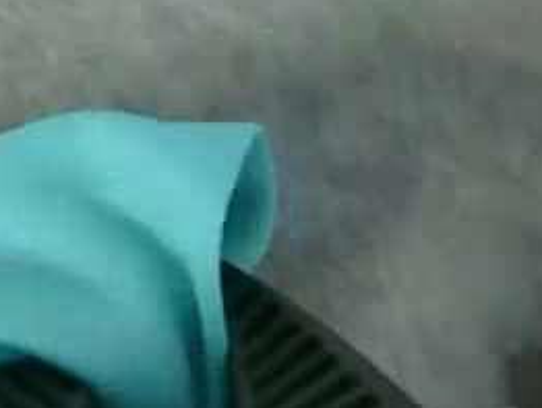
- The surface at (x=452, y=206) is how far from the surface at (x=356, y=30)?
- 6.9 centimetres
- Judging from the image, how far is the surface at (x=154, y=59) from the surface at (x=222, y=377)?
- 21.7 centimetres
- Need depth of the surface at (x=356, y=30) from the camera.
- 32.1 centimetres
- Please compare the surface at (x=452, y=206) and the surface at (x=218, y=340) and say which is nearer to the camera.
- the surface at (x=218, y=340)
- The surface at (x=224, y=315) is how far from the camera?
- 12.0 centimetres
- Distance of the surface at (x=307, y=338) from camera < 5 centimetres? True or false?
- false
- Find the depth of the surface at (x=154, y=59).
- 31.7 centimetres
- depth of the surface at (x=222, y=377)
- 11.5 centimetres
